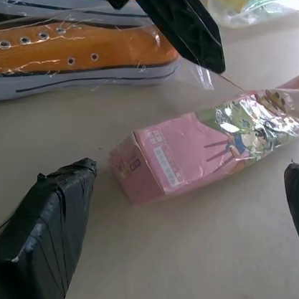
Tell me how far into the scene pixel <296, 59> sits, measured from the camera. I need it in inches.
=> ~14.3 in
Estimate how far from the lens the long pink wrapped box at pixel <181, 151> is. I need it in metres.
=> ~0.170 m
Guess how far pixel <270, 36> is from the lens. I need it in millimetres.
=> ~377 mm
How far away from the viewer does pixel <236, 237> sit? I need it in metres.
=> ~0.191 m
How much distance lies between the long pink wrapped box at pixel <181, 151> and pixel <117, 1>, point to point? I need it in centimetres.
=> ~10.7 cm
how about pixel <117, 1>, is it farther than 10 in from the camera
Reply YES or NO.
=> NO
